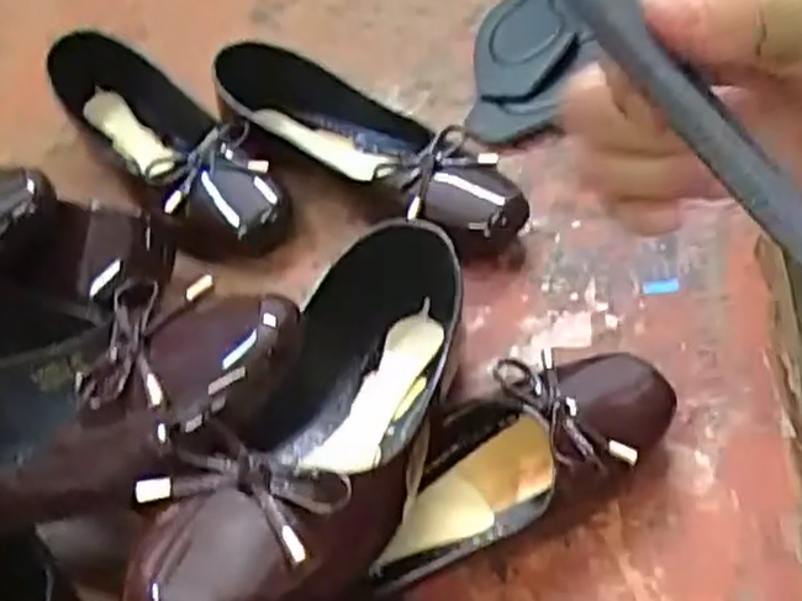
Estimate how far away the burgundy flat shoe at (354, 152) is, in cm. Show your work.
Edge pixels: (217, 57), (527, 222)
Actual span across the view ≈ 23.4 cm
Span in the image = √((527 - 217)² + (222 - 57)²) = 351 px
Focal length ≈ 880 px
Distance from the camera = focal length × actual span / span in the image = 880 × 23.4 / 351 = 58.7 cm
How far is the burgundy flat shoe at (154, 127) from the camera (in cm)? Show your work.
Edge pixels: (70, 32), (270, 244)
Actual span across the view ≈ 20.9 cm
Span in the image = √((270 - 70)² + (244 - 32)²) = 291 px
Distance from the camera = focal length × actual span / span in the image = 880 × 20.9 / 291 = 63.2 cm
